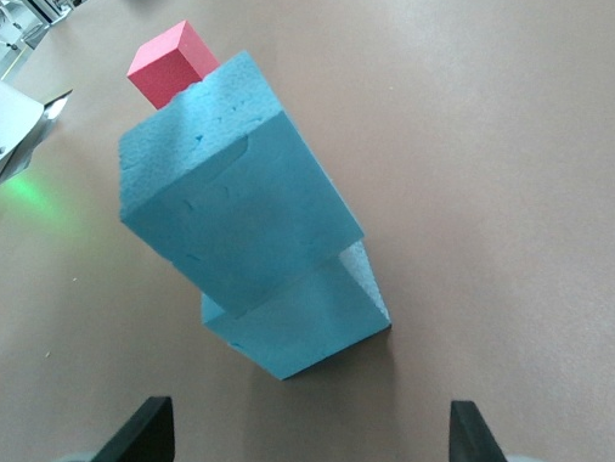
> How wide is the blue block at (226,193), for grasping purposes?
5.9 cm
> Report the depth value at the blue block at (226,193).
14.6 cm
